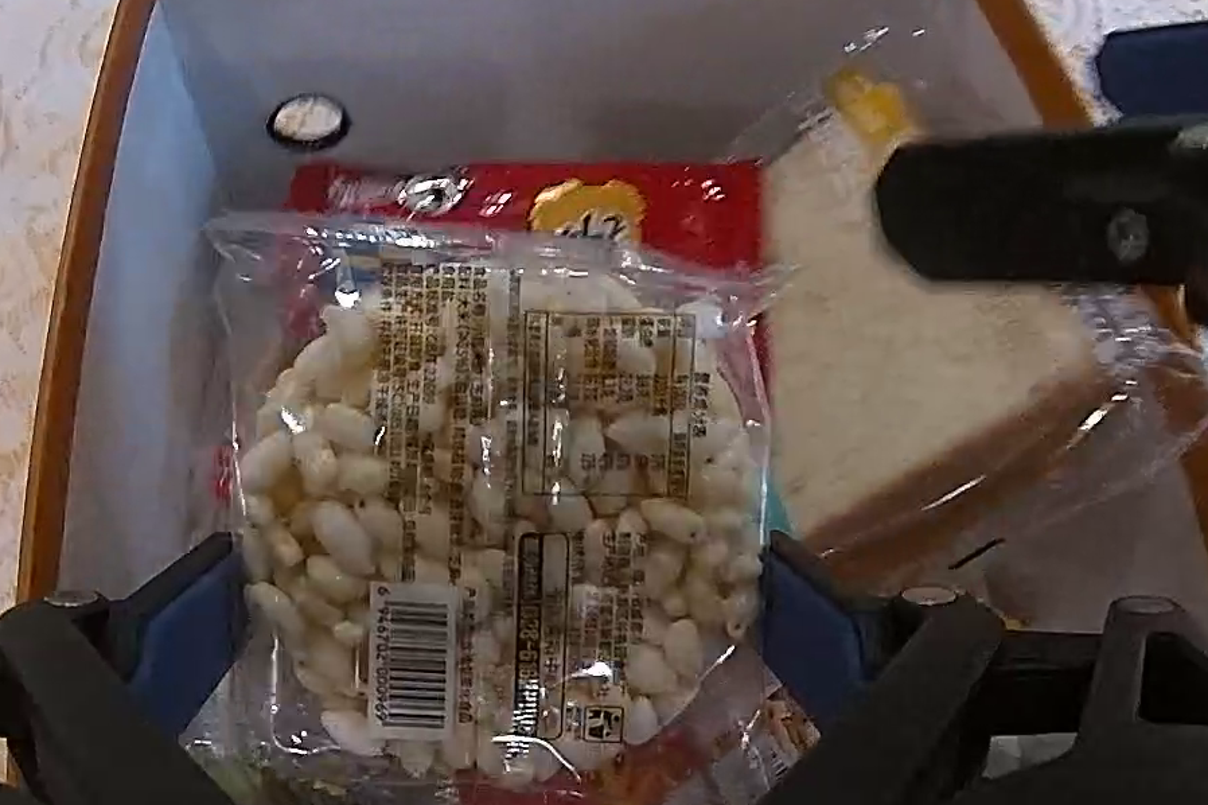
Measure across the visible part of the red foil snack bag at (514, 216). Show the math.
Actual size ≈ 9.8 cm
Edges: (358, 216), (762, 216)
Size in pixels = 762 − 358 = 404 px
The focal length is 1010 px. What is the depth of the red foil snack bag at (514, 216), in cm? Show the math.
Depth = focal length × actual size / size in pixels = 1010 × 9.8 / 404 = 24.5 cm
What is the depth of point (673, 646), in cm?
12.4
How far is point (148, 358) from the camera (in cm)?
21.4
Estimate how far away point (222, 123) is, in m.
0.271
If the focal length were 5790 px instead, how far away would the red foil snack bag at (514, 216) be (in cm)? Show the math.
Depth = focal length × actual size / size in pixels = 5790 × 9.8 / 404 = 140.5 cm
